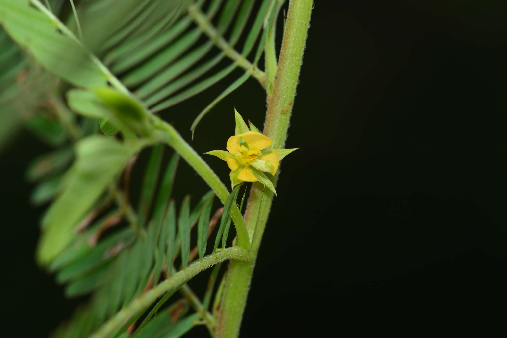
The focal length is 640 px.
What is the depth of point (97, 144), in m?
0.06
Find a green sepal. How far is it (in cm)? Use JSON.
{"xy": [279, 151], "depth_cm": 9.6}
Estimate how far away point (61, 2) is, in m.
0.10
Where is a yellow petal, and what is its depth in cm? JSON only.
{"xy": [255, 140], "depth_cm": 9.3}
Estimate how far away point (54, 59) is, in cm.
7.5
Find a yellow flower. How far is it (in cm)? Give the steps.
Location: (250, 155)
Endpoints: (233, 136), (276, 193)
Apparent size = √((276 − 233)² + (193 − 136)²) = 71 px
True size ≈ 1.1 cm
Depth = focal length × true size ÷ apparent size = 640 × 1.1 ÷ 71 = 9.9 cm
